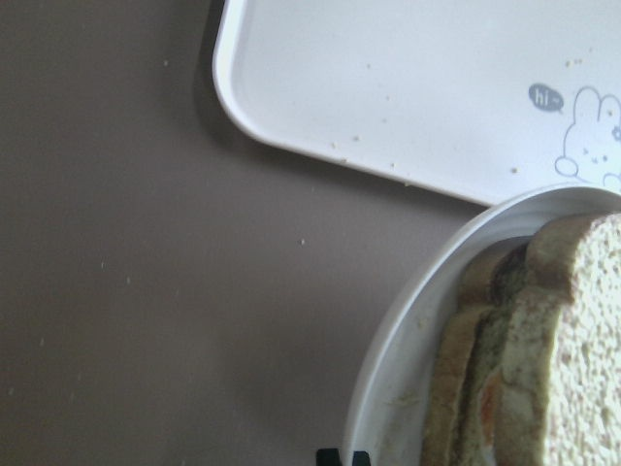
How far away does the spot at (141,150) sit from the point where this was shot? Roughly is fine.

8 inches

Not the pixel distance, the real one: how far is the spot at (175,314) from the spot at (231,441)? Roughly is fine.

3 inches

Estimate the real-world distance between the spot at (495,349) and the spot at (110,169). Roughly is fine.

7 inches

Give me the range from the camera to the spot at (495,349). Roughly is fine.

5 inches

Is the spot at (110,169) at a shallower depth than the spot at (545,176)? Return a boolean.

True

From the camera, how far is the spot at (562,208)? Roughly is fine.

7 inches

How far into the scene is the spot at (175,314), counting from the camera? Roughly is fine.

8 inches

